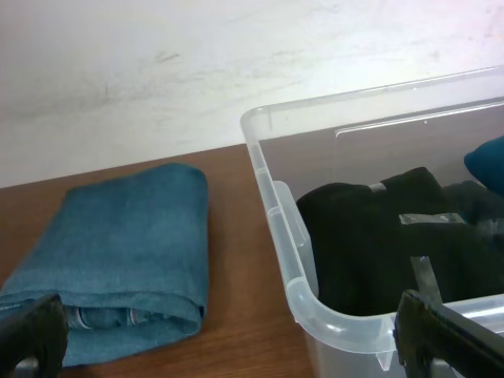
Prompt: From the wrist camera, does the blue garment located at (118,257) show up left or right of the gripper?
Response: Left.

Prompt: how much distance between gripper fingers and the container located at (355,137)
Use inches.
Response: 12.5 in.

Prompt: Does reaching the black cloth located at (364,246) mean moving the hand left or right?
Response: Right.

Prompt: Robot, how far forward along the gripper's axis is the blue garment located at (118,257) from your fingertips? Use inches.
Response: 7.3 in.

Prompt: How far into the scene is the black cloth located at (364,246), counting from the camera? Use inches.
Response: 9.8 in.

